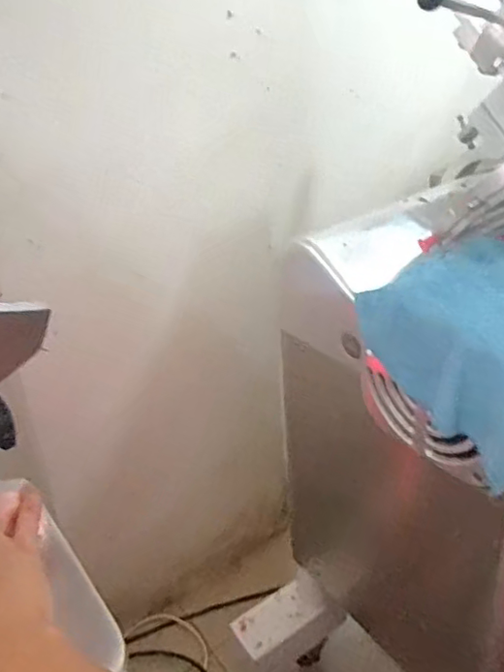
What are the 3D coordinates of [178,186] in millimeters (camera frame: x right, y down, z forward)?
(-134, -275, 1013)

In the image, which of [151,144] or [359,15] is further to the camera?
[359,15]

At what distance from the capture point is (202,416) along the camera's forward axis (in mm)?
1205

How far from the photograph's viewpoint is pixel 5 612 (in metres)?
0.415

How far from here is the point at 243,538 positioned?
140.9 cm

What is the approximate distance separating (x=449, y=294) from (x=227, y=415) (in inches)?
31.02

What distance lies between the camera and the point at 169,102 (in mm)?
930

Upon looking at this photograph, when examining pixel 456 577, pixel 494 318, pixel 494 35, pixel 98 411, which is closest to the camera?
pixel 494 318

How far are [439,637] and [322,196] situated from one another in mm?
873

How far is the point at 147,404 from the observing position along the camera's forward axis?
3.662 feet

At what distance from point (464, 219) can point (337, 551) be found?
0.783 m

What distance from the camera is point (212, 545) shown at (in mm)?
1352

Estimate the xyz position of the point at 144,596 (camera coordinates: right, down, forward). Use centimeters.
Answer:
(-22.5, 52.7, 125.0)

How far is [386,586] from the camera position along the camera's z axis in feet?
3.971

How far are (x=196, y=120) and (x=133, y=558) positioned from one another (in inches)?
33.72

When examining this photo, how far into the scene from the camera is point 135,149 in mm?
940

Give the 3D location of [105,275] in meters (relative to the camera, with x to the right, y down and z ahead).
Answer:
(-0.255, -0.107, 0.971)

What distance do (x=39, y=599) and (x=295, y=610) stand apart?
0.783 meters

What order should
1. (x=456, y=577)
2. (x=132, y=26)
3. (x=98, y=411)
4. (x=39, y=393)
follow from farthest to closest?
(x=456, y=577) > (x=98, y=411) > (x=39, y=393) > (x=132, y=26)

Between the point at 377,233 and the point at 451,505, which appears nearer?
the point at 377,233

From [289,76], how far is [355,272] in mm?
516

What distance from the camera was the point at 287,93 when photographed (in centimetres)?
107.2

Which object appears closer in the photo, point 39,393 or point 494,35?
point 494,35
